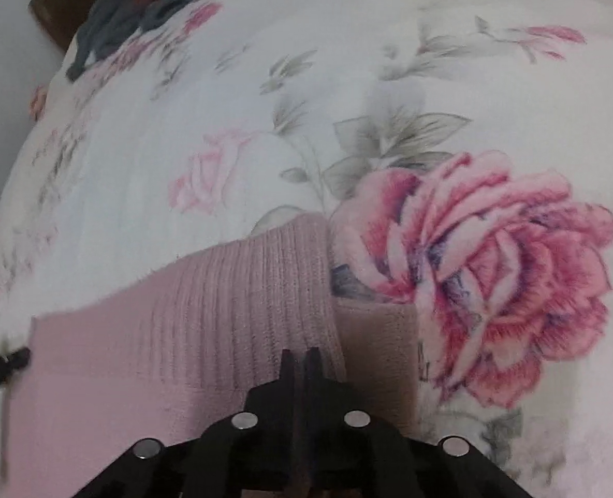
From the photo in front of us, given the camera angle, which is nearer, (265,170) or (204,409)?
(204,409)

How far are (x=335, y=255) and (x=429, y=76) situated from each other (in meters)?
0.115

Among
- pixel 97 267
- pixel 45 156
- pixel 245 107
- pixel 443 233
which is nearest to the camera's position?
pixel 443 233

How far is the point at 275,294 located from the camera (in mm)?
133

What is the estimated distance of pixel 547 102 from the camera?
11.1 centimetres

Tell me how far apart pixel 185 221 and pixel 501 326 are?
0.620 ft

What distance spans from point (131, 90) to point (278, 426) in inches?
21.13

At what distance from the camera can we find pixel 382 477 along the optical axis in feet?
0.164

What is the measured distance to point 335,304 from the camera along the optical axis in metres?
0.124

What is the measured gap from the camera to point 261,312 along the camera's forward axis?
0.431ft

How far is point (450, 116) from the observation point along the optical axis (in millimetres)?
133

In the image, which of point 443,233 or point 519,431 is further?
point 443,233

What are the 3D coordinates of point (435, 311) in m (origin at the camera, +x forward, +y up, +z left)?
(0.105, -0.022, -0.046)

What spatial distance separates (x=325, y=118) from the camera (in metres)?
0.171

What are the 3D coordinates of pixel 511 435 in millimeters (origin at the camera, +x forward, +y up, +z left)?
(74, -59, -68)

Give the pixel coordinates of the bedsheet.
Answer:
(456,79)

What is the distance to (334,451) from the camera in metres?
0.063

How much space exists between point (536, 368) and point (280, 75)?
23.2 cm
